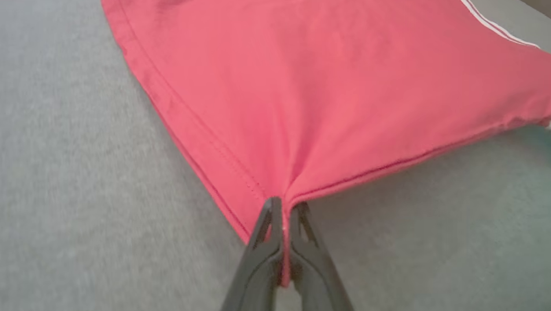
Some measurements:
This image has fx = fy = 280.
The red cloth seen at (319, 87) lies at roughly 22.3 cm from the camera.
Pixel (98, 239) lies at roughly 14.6 cm from the camera.
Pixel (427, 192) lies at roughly 19.6 cm from the camera.
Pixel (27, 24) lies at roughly 25.3 cm from the camera.
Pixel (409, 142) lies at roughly 19.5 cm from the camera.
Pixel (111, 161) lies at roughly 17.3 cm from the camera.
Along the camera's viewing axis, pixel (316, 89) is 22.0 cm out.
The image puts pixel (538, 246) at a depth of 19.4 cm.
